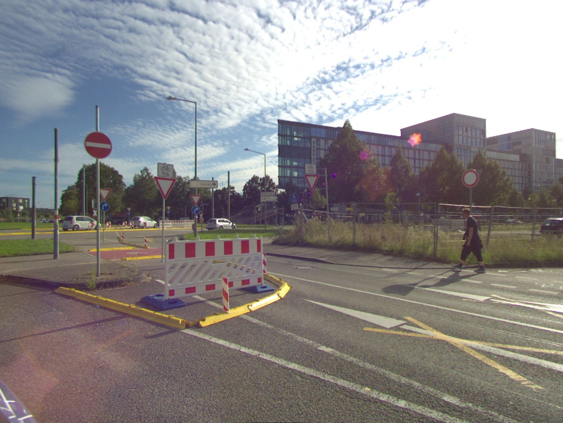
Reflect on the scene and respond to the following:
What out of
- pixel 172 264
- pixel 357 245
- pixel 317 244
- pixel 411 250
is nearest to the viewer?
pixel 172 264

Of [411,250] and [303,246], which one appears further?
[303,246]

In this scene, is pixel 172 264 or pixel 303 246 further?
pixel 303 246

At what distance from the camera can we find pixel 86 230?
35073 mm

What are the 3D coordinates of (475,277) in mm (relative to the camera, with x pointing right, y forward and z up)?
(4902, 8948, -1632)

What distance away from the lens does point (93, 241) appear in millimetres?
21825

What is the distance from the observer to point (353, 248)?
14.6 metres

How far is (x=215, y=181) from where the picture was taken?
25.3 meters

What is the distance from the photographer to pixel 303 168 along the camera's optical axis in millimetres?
15009

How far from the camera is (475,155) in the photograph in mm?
64169

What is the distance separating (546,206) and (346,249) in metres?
76.3

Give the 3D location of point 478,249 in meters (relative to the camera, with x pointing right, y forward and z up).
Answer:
(5.70, 10.27, -1.06)

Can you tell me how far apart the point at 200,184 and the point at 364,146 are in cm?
3022

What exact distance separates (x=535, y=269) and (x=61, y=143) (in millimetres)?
13098

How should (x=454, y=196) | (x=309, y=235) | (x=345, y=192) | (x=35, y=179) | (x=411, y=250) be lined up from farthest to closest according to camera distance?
(x=454, y=196), (x=345, y=192), (x=35, y=179), (x=309, y=235), (x=411, y=250)

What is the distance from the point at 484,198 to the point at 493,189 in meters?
2.72

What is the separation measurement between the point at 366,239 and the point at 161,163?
844 centimetres

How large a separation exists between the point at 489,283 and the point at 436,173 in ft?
177

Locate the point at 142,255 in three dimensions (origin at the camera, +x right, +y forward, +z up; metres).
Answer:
(-5.48, 13.75, -1.67)

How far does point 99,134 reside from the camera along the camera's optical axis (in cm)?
781

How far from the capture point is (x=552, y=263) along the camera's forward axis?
38.6 feet

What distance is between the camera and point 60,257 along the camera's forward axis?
12949 mm
